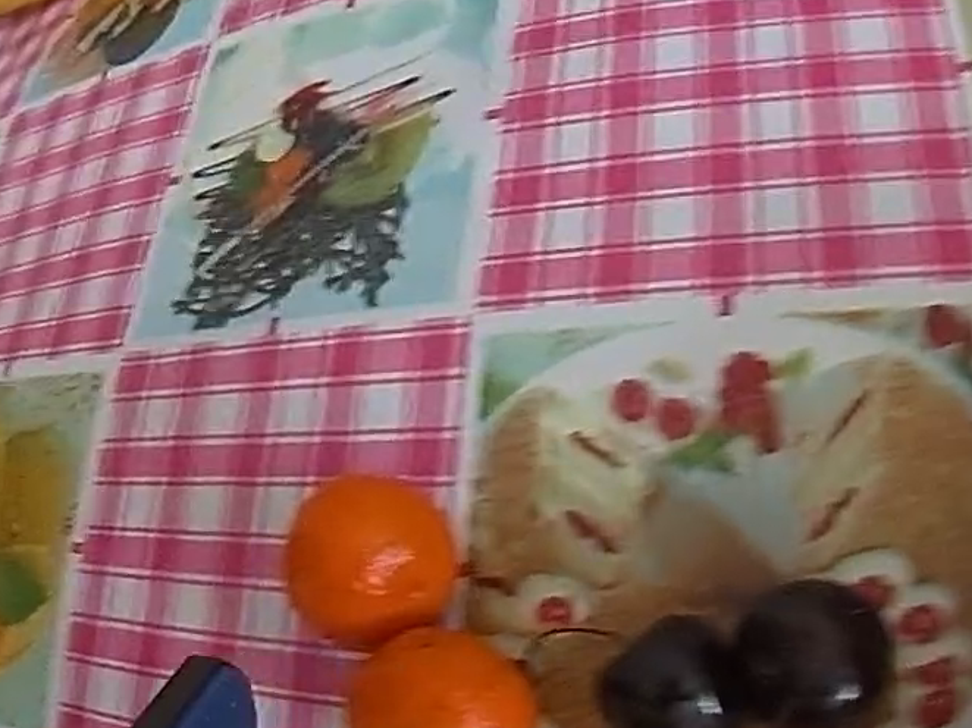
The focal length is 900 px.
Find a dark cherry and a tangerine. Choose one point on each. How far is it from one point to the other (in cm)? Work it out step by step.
Dark cherry: at (811, 646), depth ≈ 15.1 cm
Tangerine: at (370, 546), depth ≈ 17.1 cm
Offset in the image plane ≈ 8.3 cm
Depth offset = 17.1 - 15.1 = 2.0 cm
Total distance = √(offset in the image plane² + depth offset²) = √(8.3² + 2.0²) = 8.5 cm
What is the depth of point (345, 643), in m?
0.176
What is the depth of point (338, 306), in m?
0.234
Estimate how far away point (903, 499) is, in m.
0.179
